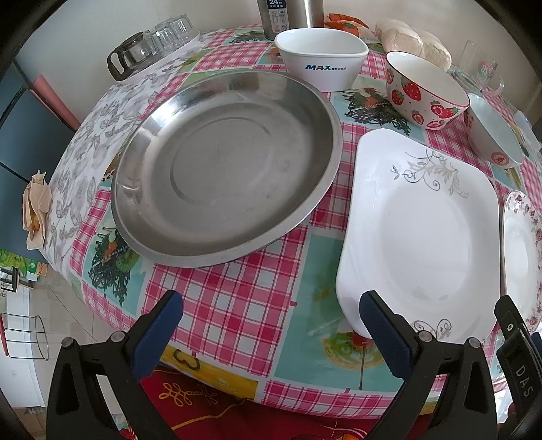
the point at <292, 181> vs the point at <158, 151>, which is further away
A) the point at <292, 181>
B) the point at <158, 151>
B
Tell me the distance from the viewpoint to the point at <151, 179>.
A) 108 mm
B) 201 mm
B
So how far away from us is the point at <119, 254> in this picture?
A) 90 mm
B) 177 mm
C) 46 mm
D) 349 mm
B
distance camera the point at <426, 355>
A) 28 mm
B) 16 mm
C) 49 mm
D) 84 mm
C
